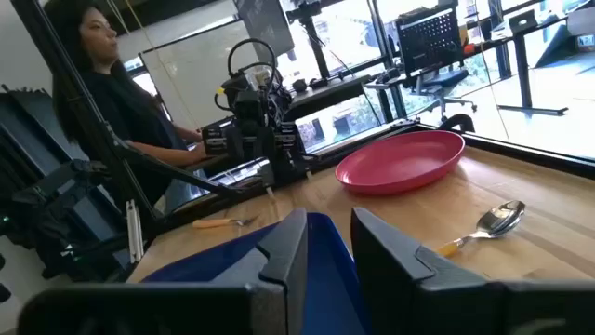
Query: Aligning with the spoon at (498, 221). Lateral correction? Vertical correction (inches)?
Result: Right by 9 inches / down by 5 inches
Query: What's the depth to the spoon at (498, 221) (inches)?
Result: 14 inches
